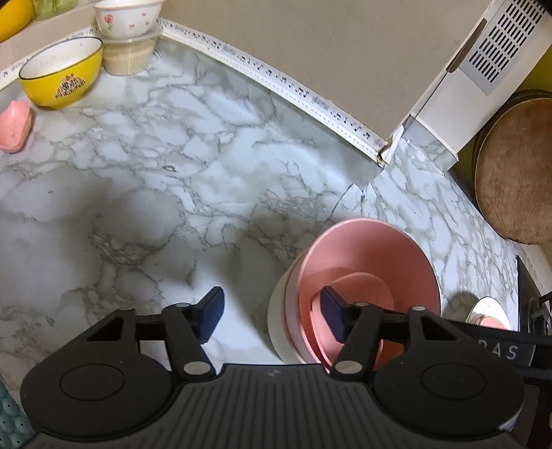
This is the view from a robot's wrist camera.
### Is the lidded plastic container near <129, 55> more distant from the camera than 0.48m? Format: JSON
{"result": false}

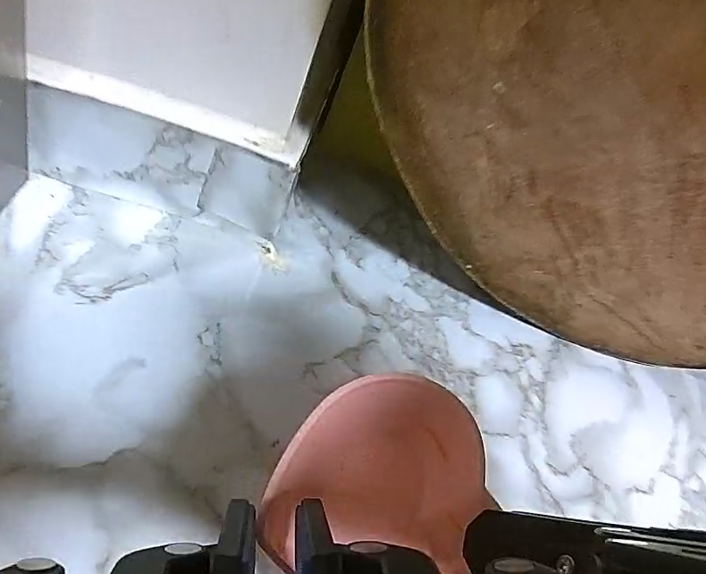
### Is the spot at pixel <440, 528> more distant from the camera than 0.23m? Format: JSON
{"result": false}

